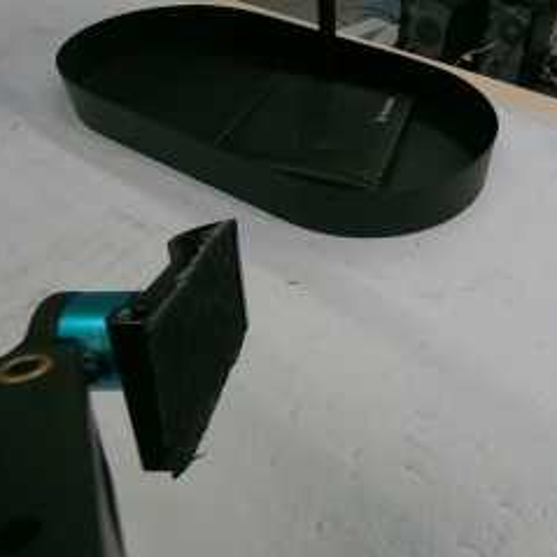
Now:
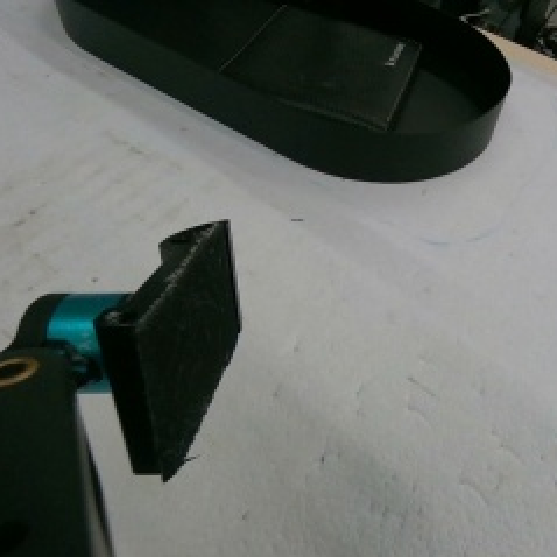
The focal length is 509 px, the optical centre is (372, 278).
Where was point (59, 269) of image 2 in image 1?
hidden
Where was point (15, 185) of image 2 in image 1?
[28, 267]
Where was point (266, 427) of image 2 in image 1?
[263, 496]
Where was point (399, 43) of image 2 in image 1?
[390, 98]
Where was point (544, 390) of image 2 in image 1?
[544, 441]
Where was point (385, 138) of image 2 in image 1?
[374, 196]
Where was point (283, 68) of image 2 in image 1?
[277, 133]
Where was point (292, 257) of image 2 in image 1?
[288, 320]
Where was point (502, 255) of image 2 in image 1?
[497, 302]
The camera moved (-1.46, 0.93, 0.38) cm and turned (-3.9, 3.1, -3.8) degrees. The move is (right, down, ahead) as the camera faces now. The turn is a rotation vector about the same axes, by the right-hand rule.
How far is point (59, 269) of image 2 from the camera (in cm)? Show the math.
Same point in image 1: hidden, so can't triangulate
Depth by eye ~ 19.4 cm
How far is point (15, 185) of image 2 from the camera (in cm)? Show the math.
Same point in image 1: (28, 267)
Lens distortion: small
With the camera's turn undone = (28, 267) rotated by (3.9, -3.1, 3.8) degrees = (-13, 206)
Disparity in x = -13 - 15 = -28 px
Pixels from centre = -13 - 372 = -385 px
Depth = (focal length * move right - pixels from centre * move ahead) / disparity = (509 * (-1.46) - (-385) * 0.38) / (-28) = (-743.14 - (-146.3)) / (-28) = -596.84 / (-28) = 21.3 cm
